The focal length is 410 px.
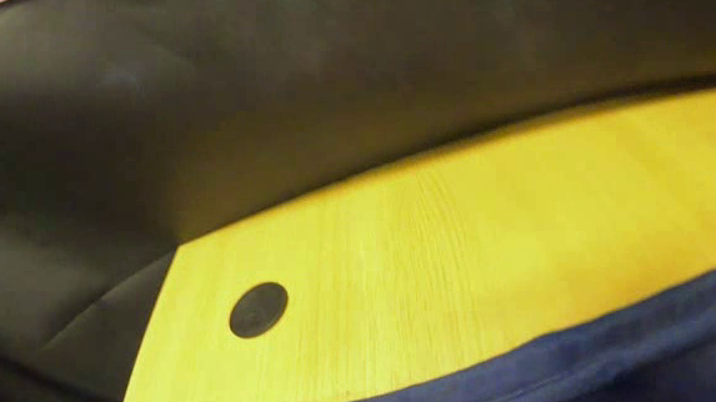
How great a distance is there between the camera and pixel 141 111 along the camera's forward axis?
1.012 ft

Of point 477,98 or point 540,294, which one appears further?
point 477,98

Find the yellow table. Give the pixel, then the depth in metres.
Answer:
(486, 224), 0.255 metres

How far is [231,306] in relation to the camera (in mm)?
293

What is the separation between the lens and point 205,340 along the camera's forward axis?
271 mm

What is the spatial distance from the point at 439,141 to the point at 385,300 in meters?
0.175

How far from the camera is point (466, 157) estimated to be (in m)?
0.326

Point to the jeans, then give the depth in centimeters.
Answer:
(662, 398), 11.5 centimeters

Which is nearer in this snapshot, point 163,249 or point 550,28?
point 550,28

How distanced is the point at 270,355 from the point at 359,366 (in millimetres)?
67

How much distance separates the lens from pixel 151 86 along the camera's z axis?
29.6 cm

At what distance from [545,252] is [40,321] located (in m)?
0.604

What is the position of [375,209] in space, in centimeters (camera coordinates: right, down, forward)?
(1.4, 0.7, 31.8)

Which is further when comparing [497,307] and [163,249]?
[163,249]

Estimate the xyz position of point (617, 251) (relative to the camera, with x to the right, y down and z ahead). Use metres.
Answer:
(0.149, 0.025, 0.192)

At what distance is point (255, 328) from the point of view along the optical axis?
26.1 cm

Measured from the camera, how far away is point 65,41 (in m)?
0.249

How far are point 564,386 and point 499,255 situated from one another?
10.2cm

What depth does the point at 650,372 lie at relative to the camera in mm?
128
